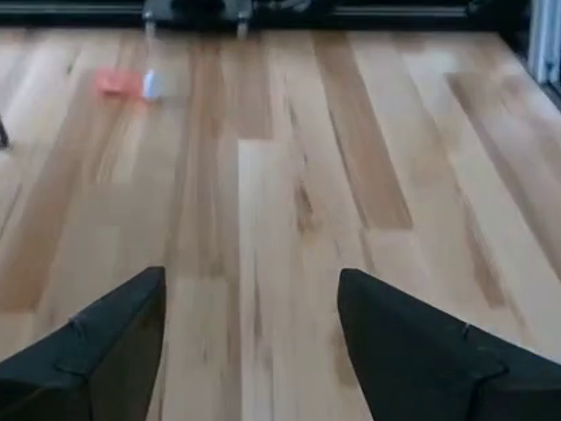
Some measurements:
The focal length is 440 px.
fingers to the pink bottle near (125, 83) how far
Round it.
I estimate 38 cm.
